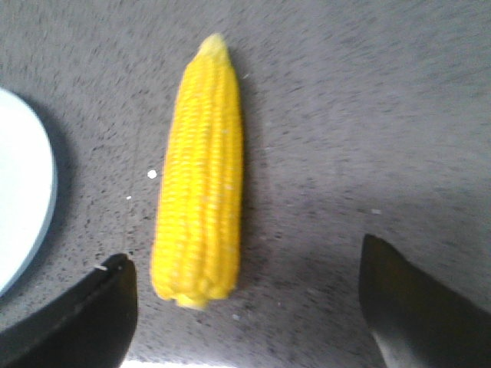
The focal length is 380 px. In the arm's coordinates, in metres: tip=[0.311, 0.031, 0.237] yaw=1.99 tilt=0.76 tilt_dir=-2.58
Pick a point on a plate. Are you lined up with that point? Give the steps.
Plate: at (28, 170)
Going straight down, the gripper lands at: (279, 305)
Error right in the image ~ -0.173 m
Error up in the image ~ 0.094 m
Image right, in the arm's axes = (cos(yaw), sin(yaw)) = (cos(1.99), sin(1.99)) = (-0.407, 0.913)
Image up, in the arm's axes = (-sin(yaw), cos(yaw)) = (-0.913, -0.407)
Move = error right * image right + error up * image up = -0.173 * (-0.407, 0.913) + 0.094 * (-0.913, -0.407) = (-0.015, -0.196) m
New position = tip + move = (0.311, 0.031) + (-0.015, -0.196) = (0.296, -0.165) m
Distance to move = sqrt((-0.015)**2 + (-0.196)**2) = 0.197 m
Lined up (within 0.02 m)? 0.197 >= 0.02, so no
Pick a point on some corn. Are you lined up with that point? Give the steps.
Corn: at (195, 254)
Going straight down, the gripper lands at: (279, 305)
Error right in the image ~ -0.038 m
Error up in the image ~ 0.022 m
Image right, in the arm's axes = (cos(yaw), sin(yaw)) = (cos(1.99), sin(1.99)) = (-0.407, 0.913)
Image up, in the arm's axes = (-sin(yaw), cos(yaw)) = (-0.913, -0.407)
Move = error right * image right + error up * image up = -0.038 * (-0.407, 0.913) + 0.022 * (-0.913, -0.407) = (-0.005, -0.044) m
New position = tip + move = (0.311, 0.031) + (-0.005, -0.044) = (0.306, -0.013) m
Distance to move = sqrt((-0.005)**2 + (-0.044)**2) = 0.044 m
Lined up (within 0.02 m)? 0.044 >= 0.02, so no
